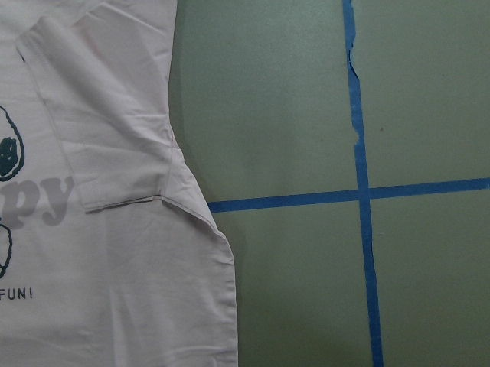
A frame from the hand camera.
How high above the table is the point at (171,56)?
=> 0.0 in
